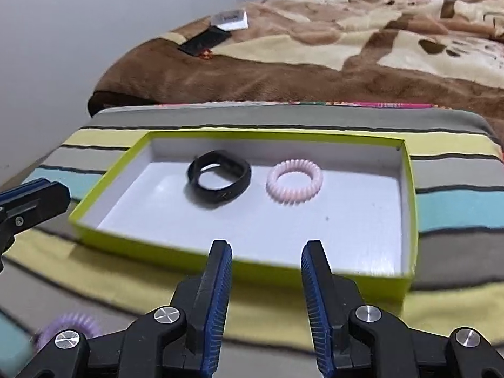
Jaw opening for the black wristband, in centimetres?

5.8 cm.

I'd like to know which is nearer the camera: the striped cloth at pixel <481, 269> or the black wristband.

The striped cloth.

